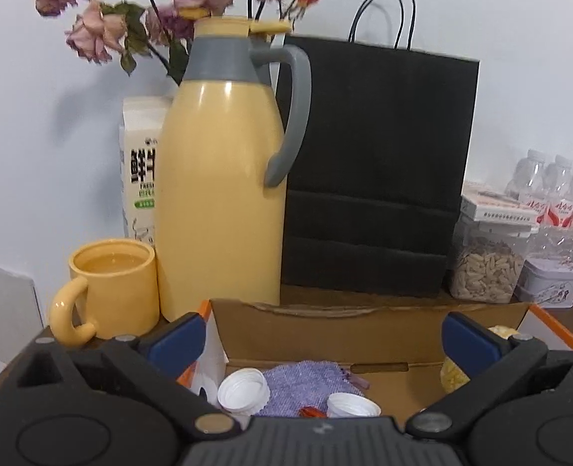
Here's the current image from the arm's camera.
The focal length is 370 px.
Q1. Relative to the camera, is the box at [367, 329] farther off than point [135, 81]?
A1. No

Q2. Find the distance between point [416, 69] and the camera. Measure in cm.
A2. 40.6 cm

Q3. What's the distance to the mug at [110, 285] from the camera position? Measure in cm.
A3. 32.3 cm

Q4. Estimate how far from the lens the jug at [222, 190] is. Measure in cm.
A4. 32.7 cm

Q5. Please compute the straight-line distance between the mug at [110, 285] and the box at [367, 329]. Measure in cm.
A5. 24.2 cm

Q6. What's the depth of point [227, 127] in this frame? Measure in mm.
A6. 317 mm

